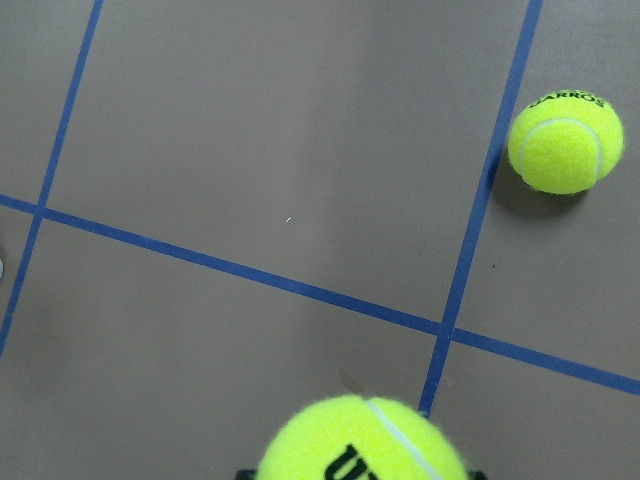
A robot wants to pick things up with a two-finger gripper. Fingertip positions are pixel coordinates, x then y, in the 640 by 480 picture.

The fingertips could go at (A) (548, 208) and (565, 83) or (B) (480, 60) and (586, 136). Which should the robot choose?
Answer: A

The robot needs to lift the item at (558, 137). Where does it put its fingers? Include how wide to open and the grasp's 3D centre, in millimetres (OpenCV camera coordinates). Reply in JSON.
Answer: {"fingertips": [[508, 105], [617, 187]], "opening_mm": 90, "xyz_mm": [164, -63, 313]}

